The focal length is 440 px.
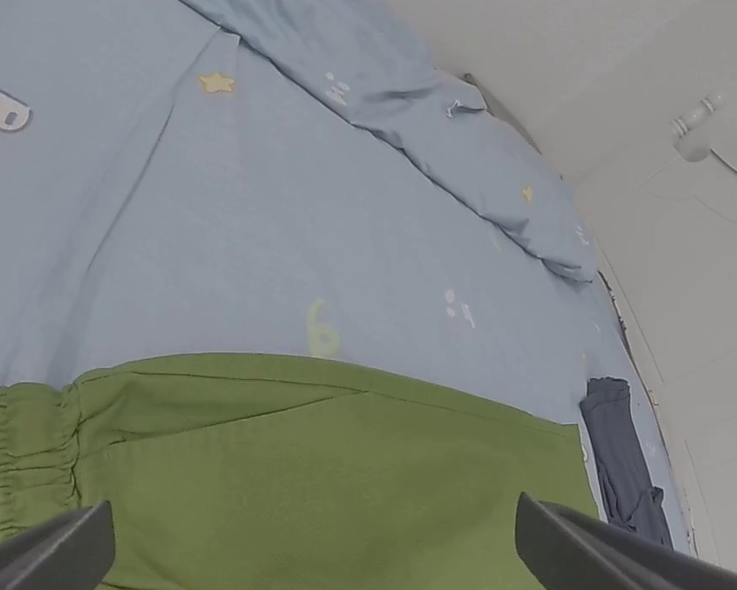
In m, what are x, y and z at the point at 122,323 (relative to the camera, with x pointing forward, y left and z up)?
(0.180, 0.111, -0.013)

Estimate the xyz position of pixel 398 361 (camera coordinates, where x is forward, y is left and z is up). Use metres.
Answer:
(0.315, -0.022, -0.048)

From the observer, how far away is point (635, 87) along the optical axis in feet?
4.377

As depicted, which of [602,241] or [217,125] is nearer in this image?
[217,125]

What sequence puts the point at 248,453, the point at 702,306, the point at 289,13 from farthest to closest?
1. the point at 702,306
2. the point at 289,13
3. the point at 248,453

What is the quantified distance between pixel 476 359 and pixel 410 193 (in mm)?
204

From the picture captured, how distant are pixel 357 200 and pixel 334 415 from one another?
0.232m

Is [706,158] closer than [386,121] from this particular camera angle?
No

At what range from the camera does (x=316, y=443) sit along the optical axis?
0.203 meters

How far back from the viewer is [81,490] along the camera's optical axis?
0.119 metres

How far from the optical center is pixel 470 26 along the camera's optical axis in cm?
135.9

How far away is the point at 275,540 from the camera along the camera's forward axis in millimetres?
164

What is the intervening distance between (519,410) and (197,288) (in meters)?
0.330

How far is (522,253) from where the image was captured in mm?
700

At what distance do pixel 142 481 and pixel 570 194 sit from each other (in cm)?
101.1

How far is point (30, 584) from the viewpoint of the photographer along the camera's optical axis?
0.167 feet

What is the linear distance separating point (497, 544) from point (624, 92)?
5.359 feet

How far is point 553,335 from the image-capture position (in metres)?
0.603

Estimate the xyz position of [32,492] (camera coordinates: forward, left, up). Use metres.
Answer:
(0.105, 0.102, -0.062)

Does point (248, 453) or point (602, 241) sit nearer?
point (248, 453)

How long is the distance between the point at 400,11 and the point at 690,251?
1.131 meters

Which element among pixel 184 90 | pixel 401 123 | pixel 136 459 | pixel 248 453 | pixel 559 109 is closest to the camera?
pixel 136 459

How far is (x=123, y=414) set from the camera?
0.141m
